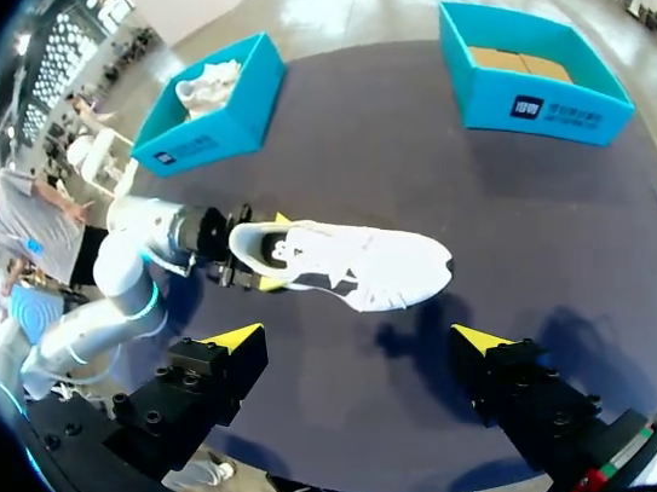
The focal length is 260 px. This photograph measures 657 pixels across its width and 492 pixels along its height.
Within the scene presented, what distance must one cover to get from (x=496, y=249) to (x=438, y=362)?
7.23 inches

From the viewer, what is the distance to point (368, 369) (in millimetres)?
331

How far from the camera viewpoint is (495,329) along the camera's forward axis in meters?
0.288

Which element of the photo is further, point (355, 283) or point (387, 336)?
point (387, 336)

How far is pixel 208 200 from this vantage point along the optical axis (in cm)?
51.3

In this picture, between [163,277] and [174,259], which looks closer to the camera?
[174,259]

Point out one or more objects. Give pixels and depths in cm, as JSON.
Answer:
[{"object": "empty teal box", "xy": [541, 109], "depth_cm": 26.5}]

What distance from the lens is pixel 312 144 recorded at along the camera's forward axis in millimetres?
461

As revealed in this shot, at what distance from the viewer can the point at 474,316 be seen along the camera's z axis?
303 millimetres

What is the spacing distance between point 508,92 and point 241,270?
498 mm

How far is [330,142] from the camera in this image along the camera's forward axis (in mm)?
449

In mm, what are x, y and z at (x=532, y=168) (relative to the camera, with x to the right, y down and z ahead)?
(346, -132, 316)

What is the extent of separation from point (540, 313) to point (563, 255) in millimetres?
103

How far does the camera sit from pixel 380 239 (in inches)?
11.64

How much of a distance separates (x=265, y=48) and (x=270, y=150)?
275 millimetres

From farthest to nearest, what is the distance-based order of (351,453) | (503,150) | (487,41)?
1. (487,41)
2. (503,150)
3. (351,453)

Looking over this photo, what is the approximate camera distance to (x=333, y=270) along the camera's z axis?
11.76 inches

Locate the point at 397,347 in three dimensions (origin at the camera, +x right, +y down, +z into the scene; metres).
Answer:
(0.093, 0.143, 0.327)
